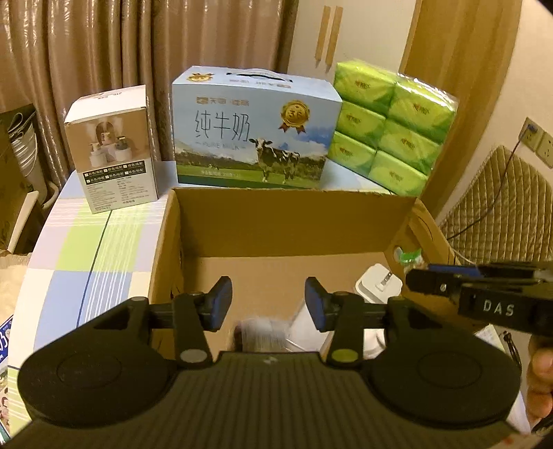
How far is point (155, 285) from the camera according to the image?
0.611ft

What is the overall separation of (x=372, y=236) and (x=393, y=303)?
1.009 ft

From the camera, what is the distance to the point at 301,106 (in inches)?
14.47

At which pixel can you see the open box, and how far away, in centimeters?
(287, 221), 32.6 centimeters

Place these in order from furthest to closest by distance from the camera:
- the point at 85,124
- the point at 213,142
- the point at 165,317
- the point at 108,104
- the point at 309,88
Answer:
the point at 213,142 → the point at 309,88 → the point at 108,104 → the point at 85,124 → the point at 165,317

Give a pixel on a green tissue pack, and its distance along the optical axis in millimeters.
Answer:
[391, 128], 464 millimeters

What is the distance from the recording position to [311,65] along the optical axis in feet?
2.85

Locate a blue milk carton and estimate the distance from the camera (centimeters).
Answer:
[254,131], 39.9 centimeters

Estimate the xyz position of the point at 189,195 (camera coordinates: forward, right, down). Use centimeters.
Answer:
(27.5, -8.9, -2.8)

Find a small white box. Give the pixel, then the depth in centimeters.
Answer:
[114, 152], 32.8 centimeters

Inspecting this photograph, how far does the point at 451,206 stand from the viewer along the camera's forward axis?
2.710 ft

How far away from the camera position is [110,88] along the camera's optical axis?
95.4 centimetres

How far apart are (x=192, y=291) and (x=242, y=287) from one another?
0.219 feet

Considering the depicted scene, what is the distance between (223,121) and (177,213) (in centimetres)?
19.4

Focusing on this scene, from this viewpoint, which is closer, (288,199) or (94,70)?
(288,199)

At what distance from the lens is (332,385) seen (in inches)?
1.96

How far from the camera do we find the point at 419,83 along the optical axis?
40.0 centimetres

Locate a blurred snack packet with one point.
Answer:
[261,333]

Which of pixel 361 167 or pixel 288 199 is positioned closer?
pixel 288 199

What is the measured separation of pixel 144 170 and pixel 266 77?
0.827ft

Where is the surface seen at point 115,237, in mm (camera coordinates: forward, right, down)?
(360, -248, 27)

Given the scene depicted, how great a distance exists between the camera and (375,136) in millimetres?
496

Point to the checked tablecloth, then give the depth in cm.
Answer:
(93,249), 33.6 cm
